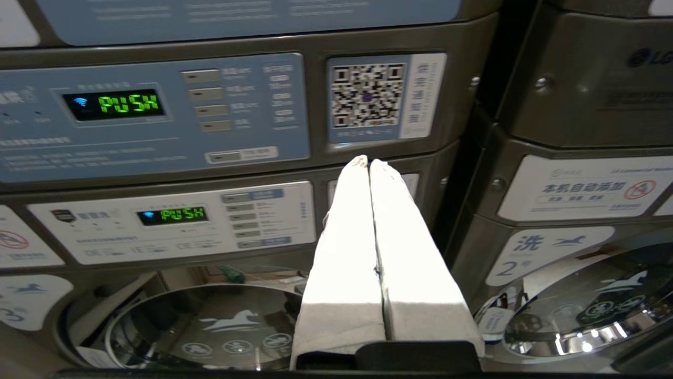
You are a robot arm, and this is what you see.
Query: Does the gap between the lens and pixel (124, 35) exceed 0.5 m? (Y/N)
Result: N.
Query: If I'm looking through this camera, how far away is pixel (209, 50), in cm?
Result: 24.9 cm.
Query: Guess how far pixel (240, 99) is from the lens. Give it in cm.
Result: 27.8 cm.
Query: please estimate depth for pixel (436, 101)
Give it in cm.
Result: 31.5 cm.
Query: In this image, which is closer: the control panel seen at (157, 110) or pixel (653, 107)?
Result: The control panel seen at (157, 110).
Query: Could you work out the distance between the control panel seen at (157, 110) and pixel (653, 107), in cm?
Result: 45.5 cm.
